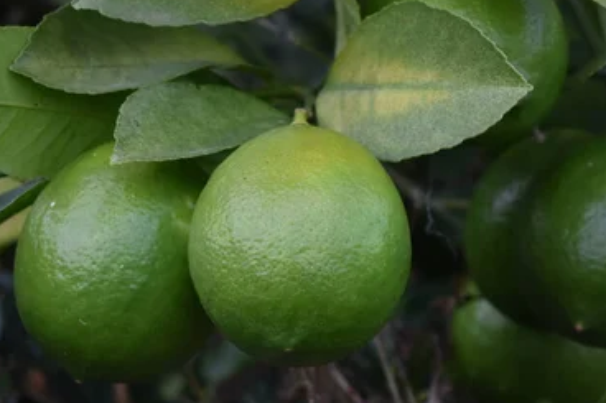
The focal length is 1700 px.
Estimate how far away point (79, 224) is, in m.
0.409
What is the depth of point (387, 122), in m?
0.413
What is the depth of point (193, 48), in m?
0.452
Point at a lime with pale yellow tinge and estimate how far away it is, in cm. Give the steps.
Pixel: (298, 247)
Edges: (295, 362), (302, 115)
Size in pixels = sqrt((302 - 295)^2 + (362 - 115)^2) = 247 px
Real size: about 5.7 cm
Distance = focal length * real size / size in pixels = 1700 * 5.7 / 247 = 39.2 cm
